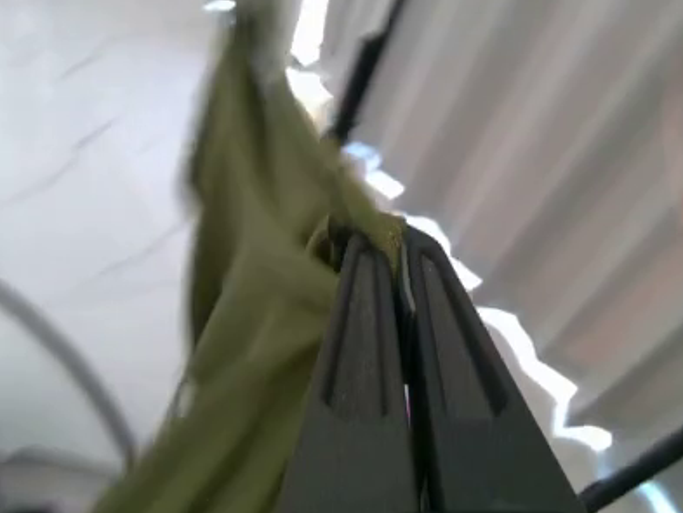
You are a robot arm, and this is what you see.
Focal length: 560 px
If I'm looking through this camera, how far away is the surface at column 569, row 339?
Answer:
1.47m.
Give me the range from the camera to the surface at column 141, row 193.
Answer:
1.57m.
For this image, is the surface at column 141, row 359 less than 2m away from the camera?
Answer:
Yes.
